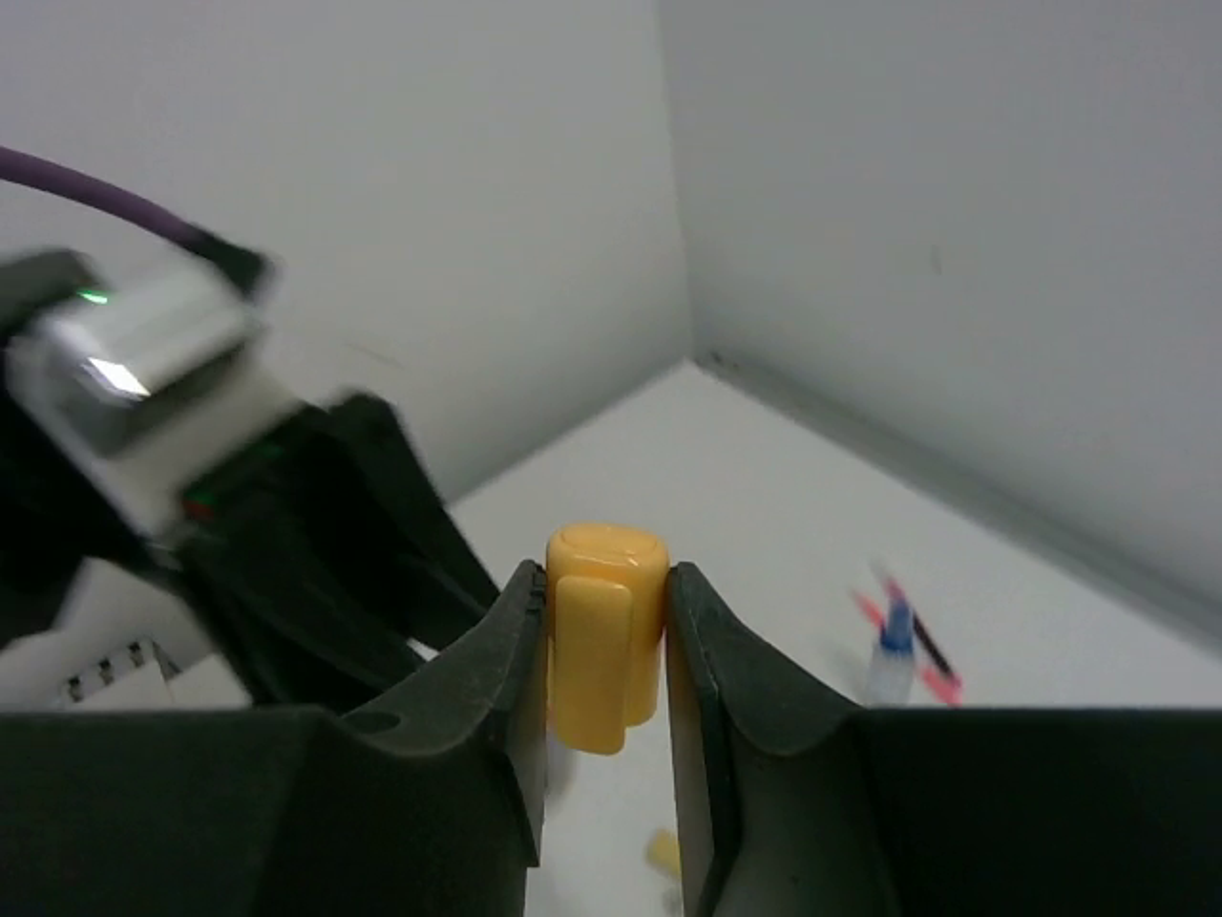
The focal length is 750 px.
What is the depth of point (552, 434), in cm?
102.8
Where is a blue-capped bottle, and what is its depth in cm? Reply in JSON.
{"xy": [892, 663], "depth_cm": 53.6}
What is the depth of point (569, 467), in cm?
87.1
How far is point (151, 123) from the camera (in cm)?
60.6
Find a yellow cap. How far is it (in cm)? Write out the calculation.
Location: (608, 572)
Edges: (608, 526), (608, 753)
Span in pixels = 753 - 526 = 227 px
Real span: about 4.4 cm
Distance = focal length * real span / span in pixels = 750 * 4.4 / 227 = 14.5 cm
